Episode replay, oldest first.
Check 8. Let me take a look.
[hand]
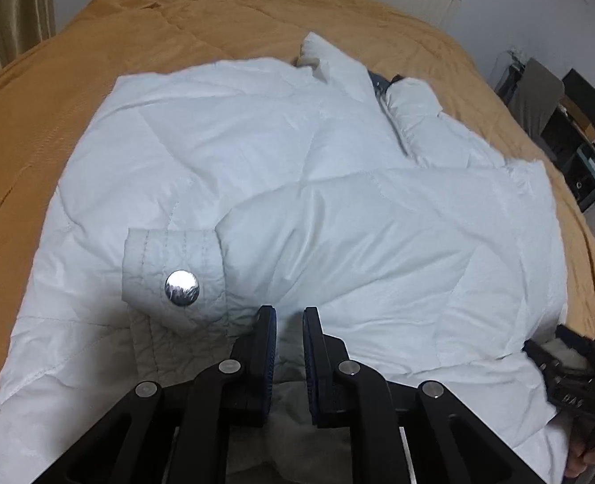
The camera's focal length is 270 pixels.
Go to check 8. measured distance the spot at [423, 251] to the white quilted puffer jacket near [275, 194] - 99 millimeters
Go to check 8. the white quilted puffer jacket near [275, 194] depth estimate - 155 millimeters
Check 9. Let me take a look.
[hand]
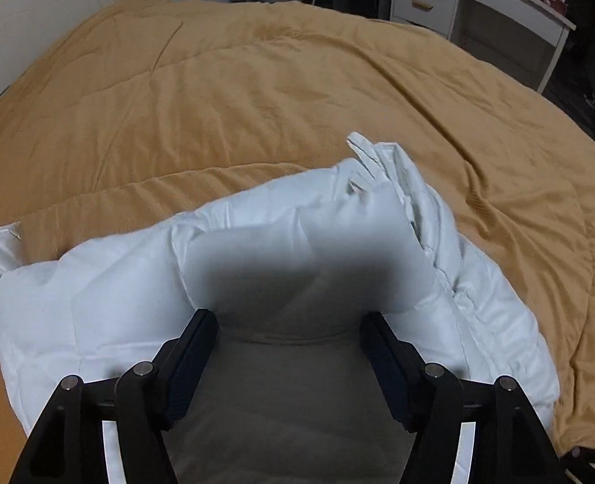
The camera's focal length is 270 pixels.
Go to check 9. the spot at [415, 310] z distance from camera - 117 millimeters
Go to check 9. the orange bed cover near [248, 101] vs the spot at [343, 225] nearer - the spot at [343, 225]
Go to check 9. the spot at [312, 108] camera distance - 277 millimeters
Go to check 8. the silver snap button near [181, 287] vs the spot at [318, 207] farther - the spot at [318, 207]
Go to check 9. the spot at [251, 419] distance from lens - 102 millimeters
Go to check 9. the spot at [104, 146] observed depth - 311 millimeters
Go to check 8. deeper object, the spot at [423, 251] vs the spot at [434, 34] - the spot at [434, 34]
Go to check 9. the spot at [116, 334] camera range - 110 millimeters
